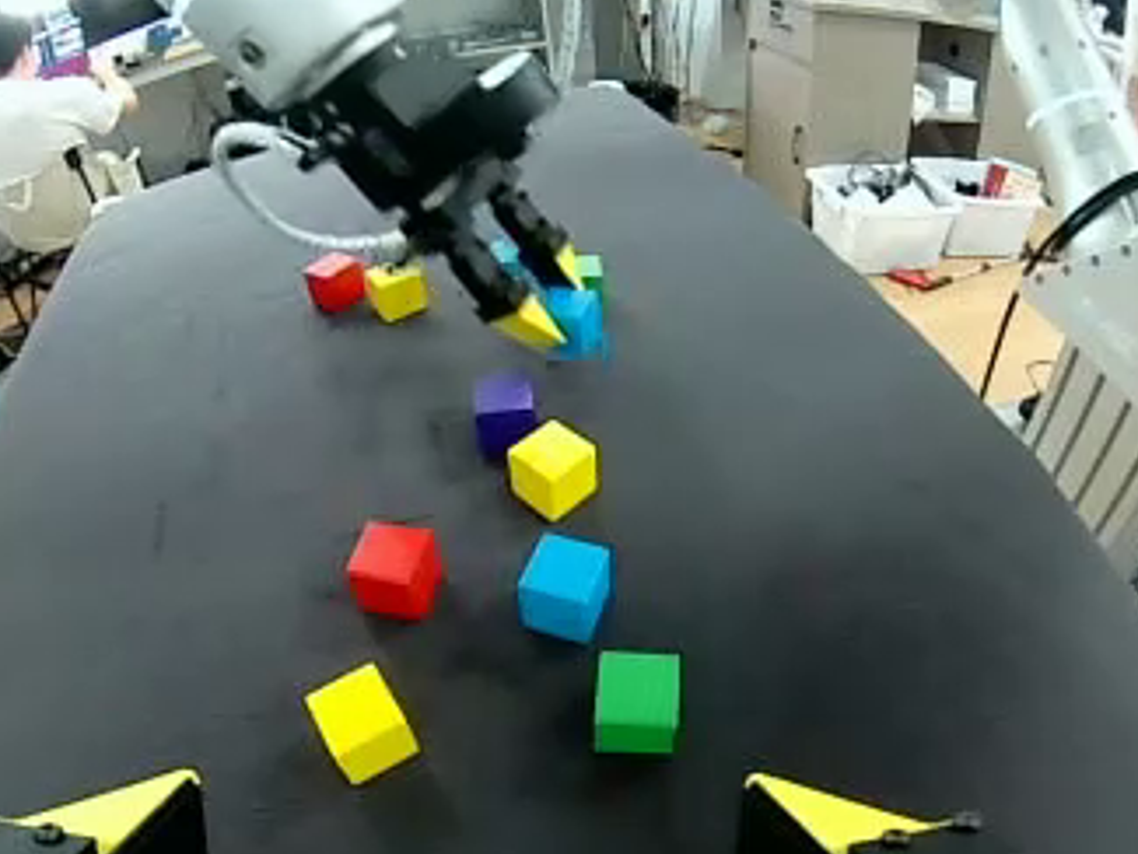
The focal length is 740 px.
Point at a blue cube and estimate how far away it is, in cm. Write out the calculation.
Location: (569, 572)
Opposite edges: (551, 635), (576, 541)
Size in pixels = sqrt((576 - 551)^2 + (635 - 541)^2) = 97 px
Real size: about 4.1 cm
Distance from the camera = focal length * real size / size in pixels = 740 * 4.1 / 97 = 31.3 cm
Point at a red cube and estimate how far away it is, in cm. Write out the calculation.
Location: (400, 561)
Opposite edges: (388, 612), (400, 526)
Size in pixels = sqrt((400 - 388)^2 + (612 - 526)^2) = 87 px
Real size: about 3.9 cm
Distance from the camera = focal length * real size / size in pixels = 740 * 3.9 / 87 = 33.2 cm
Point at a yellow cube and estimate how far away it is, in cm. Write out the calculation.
Location: (369, 736)
Opposite edges: (339, 681), (385, 767)
Size in pixels = sqrt((385 - 339)^2 + (767 - 681)^2) = 98 px
Real size: about 3.8 cm
Distance from the camera = focal length * real size / size in pixels = 740 * 3.8 / 98 = 28.7 cm
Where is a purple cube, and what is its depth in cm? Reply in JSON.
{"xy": [498, 397], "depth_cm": 38.0}
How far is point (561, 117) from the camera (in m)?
0.753
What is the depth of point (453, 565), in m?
0.348
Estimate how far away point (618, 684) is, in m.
0.263
